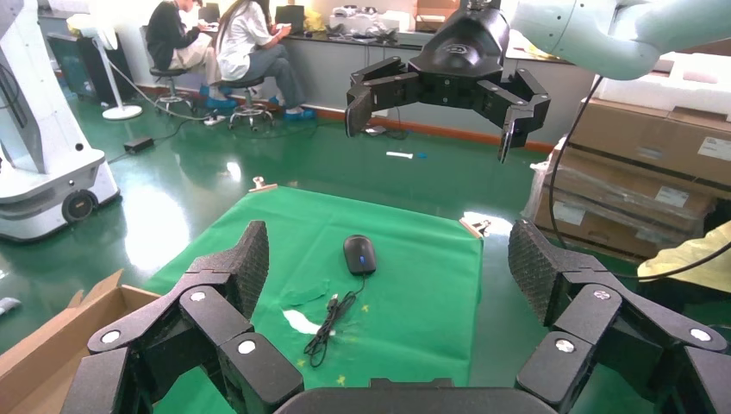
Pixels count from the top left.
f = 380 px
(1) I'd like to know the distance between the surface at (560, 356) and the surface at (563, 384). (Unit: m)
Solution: 0.008 m
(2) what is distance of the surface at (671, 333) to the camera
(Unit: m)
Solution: 0.090 m
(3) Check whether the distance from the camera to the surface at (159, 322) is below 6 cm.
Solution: no
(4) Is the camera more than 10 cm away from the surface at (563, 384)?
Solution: no
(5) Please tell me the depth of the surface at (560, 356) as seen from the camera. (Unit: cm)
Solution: 8.0 cm
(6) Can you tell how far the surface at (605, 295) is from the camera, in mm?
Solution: 102 mm
